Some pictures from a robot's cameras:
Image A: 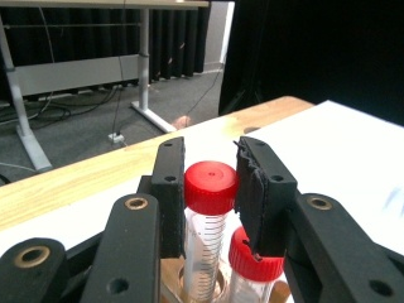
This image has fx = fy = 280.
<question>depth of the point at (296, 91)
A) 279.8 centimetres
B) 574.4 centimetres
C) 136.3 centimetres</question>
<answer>C)</answer>
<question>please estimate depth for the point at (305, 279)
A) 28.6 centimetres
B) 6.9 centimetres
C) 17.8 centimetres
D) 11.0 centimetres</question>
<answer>B)</answer>
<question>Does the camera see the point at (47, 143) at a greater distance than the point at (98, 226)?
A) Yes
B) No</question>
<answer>A)</answer>
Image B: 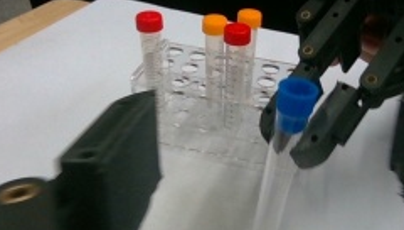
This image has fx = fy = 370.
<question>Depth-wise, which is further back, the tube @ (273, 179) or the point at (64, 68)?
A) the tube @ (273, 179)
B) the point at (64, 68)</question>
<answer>B)</answer>
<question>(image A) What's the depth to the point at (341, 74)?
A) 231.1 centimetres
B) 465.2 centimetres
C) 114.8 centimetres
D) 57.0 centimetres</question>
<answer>C)</answer>
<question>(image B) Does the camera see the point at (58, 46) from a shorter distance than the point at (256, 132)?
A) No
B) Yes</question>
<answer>A)</answer>
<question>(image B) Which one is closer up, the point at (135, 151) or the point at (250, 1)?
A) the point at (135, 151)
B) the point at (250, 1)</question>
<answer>A)</answer>
